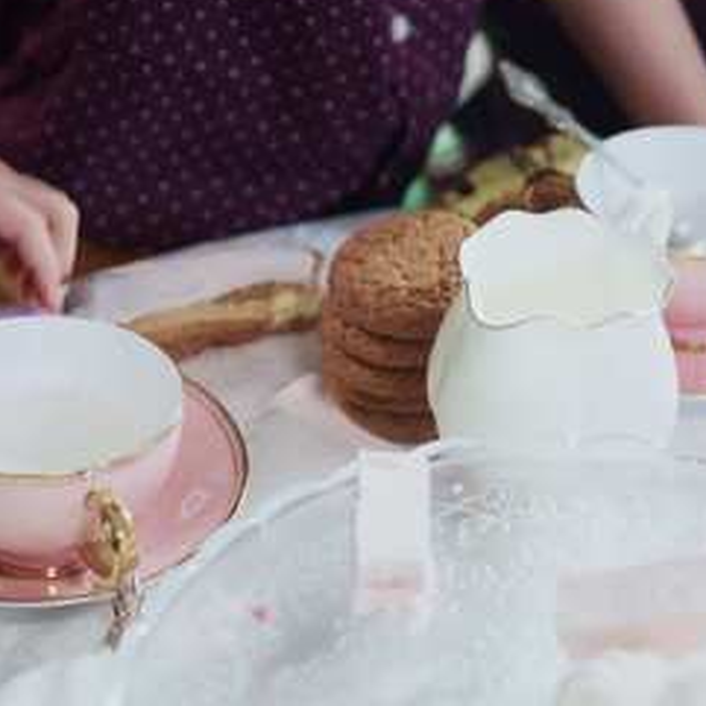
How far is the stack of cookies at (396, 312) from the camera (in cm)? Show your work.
Edges: (435, 209), (390, 442)
Real span ≈ 12.0 cm
Span in pixels = sqrt((435 - 390)^2 + (442 - 209)^2) = 237 px
Focal length ≈ 1820 px
Distance = focal length * real span / span in pixels = 1820 * 12.0 / 237 = 92.2 cm
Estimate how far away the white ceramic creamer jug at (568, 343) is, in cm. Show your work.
Edges: (427, 368), (677, 368)
Real span ≈ 11.3 cm
Span in pixels = 677 - 427 = 250 px
Distance = focal length * real span / span in pixels = 1820 * 11.3 / 250 = 82.3 cm
